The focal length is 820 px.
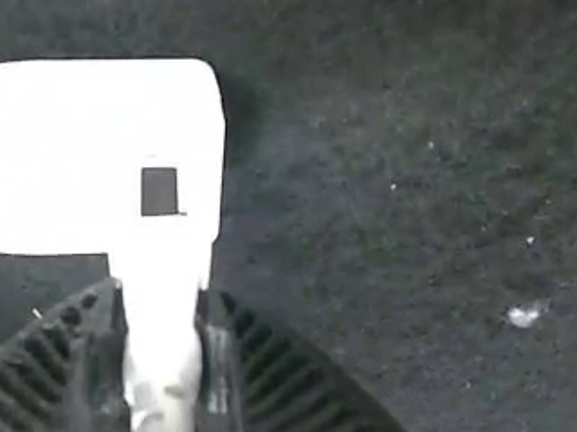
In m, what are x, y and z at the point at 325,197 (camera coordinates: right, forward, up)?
(0.007, 0.166, 0.004)

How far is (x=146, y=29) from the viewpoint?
136 mm

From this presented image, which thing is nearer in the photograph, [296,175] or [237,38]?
[237,38]

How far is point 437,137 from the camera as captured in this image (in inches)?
6.33

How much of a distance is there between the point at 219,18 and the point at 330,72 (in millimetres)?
23

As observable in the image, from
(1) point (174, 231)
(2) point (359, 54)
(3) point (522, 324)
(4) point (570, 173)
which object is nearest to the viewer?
(1) point (174, 231)

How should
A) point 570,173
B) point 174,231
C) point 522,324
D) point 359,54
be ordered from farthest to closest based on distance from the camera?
point 522,324, point 570,173, point 359,54, point 174,231

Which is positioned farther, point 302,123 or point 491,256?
point 491,256

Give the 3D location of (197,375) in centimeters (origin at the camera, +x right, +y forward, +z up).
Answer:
(-1.4, 12.4, -2.4)

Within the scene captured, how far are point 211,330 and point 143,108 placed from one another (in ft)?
0.123

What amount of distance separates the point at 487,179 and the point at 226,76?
0.194 ft

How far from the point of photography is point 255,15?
138 mm

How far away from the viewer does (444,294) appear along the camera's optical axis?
189 mm

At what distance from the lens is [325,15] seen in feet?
0.461

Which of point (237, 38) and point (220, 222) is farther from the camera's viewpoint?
point (220, 222)

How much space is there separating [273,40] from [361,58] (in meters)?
0.017

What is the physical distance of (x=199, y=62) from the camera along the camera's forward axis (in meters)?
0.138

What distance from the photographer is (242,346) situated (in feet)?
0.377

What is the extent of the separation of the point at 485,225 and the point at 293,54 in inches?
2.39

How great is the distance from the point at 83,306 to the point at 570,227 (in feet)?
0.356

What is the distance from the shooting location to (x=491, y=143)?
16.4 centimetres

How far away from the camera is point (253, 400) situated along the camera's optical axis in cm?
10.4

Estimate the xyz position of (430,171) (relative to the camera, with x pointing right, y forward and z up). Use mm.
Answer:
(28, 166, 9)
